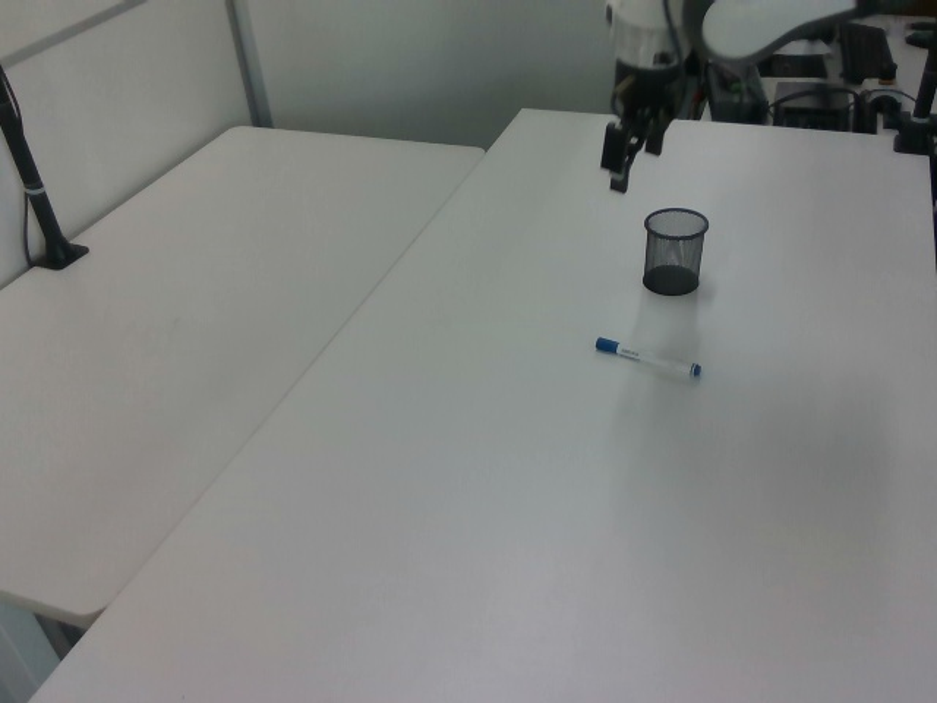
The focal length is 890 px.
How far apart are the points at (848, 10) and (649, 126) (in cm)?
27.5
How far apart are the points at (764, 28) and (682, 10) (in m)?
0.134
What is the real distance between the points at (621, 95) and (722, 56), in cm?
18.1
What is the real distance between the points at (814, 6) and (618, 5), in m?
0.225
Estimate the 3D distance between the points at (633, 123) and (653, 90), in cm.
4.7
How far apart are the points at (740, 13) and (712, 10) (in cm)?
2.6
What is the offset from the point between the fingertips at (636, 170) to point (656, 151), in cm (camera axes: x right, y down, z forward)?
3.0, -2.8, 1.7
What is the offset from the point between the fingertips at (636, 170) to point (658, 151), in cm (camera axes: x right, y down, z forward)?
3.1, -2.8, 1.6
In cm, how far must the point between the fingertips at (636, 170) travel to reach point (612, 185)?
5.8
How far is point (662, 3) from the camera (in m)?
0.921
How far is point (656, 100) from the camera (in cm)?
100.9
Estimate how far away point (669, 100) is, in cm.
101.6
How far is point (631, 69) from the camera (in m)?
0.993
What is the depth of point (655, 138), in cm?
113.3
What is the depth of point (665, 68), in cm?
99.2
